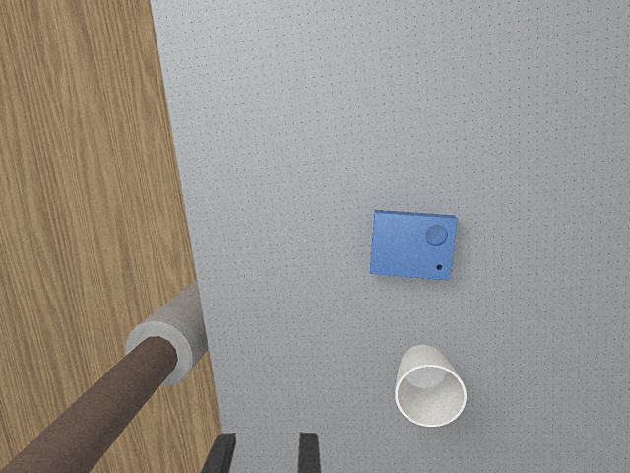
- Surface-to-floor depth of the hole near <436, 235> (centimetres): 0.8 cm
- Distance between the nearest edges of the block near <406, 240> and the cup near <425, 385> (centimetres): 8.3 cm
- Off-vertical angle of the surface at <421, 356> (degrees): 8 degrees
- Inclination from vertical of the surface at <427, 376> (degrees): 90 degrees
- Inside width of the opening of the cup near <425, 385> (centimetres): 6.8 cm
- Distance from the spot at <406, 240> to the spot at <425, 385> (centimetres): 18.3 cm
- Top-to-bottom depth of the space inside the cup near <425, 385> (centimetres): 5.7 cm
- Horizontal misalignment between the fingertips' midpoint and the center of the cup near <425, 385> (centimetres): 19.6 cm
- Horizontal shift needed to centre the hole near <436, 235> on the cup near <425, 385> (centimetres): 16.4 cm
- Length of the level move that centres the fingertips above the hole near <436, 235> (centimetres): 10.2 cm
